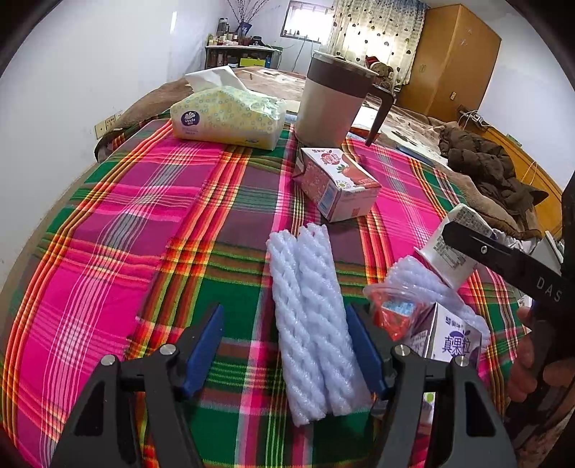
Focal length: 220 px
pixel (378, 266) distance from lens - 161 millimeters.
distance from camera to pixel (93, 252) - 116 millimeters.
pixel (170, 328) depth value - 103 millimeters.
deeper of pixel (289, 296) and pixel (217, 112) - Pixel (217, 112).
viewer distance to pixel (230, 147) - 229 millimeters.
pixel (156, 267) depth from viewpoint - 123 millimeters.
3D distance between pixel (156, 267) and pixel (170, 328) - 42 millimeters.
